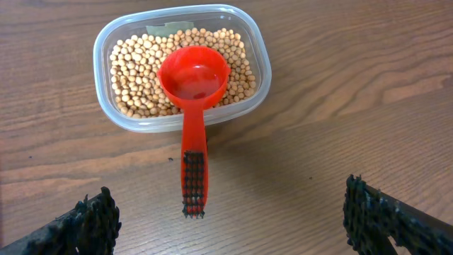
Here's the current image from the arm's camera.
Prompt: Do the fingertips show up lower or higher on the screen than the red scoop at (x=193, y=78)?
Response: Lower.

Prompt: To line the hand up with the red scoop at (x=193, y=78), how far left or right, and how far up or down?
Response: 0.033 m left, then 0.018 m up.

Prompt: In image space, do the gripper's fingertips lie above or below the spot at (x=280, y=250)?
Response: Above.

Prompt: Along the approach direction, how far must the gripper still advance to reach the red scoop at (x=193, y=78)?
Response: 0.165 m.

